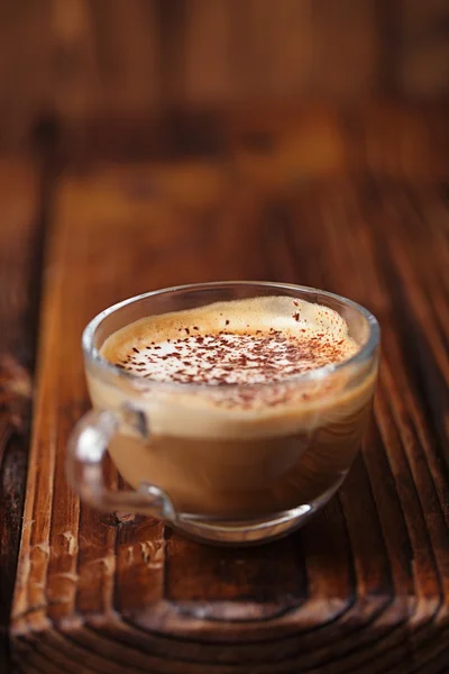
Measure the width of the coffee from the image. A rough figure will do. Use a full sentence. The coffee measures 9 cm across.
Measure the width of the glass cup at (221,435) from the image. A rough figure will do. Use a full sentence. The glass cup at (221,435) measures 10 cm across.
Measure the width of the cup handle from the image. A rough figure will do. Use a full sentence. The cup handle measures 3 cm across.
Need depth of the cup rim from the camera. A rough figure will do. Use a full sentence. In this image, the depth of the cup rim is roughly 49 cm.
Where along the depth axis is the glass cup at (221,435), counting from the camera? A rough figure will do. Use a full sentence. The camera is separated from the glass cup at (221,435) by 49 cm.
